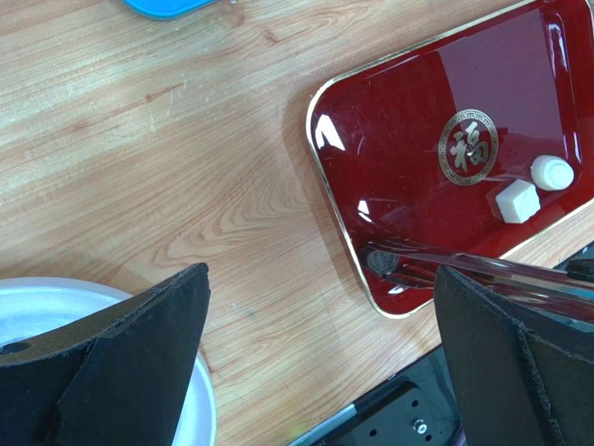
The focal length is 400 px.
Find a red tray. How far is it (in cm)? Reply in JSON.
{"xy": [404, 131], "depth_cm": 27.3}
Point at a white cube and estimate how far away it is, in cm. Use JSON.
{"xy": [517, 201], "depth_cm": 30.3}
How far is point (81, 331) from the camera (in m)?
0.084
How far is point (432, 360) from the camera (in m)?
0.326
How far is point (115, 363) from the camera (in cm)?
8.2
